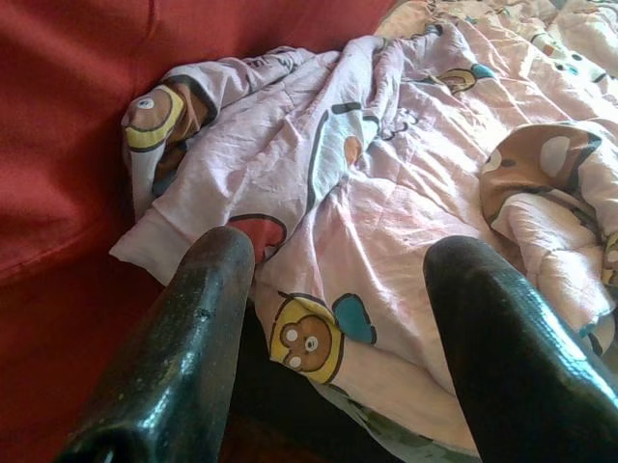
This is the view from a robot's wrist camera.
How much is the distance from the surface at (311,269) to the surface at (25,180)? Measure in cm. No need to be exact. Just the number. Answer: 21
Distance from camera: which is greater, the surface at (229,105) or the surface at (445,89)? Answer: surface at (445,89)
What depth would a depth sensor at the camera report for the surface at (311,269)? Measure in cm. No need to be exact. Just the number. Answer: 34
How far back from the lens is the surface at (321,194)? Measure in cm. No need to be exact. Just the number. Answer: 36
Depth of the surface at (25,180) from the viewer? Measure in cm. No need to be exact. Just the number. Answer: 24
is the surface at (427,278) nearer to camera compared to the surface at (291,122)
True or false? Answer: True.
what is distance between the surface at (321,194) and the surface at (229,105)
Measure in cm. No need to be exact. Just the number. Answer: 12
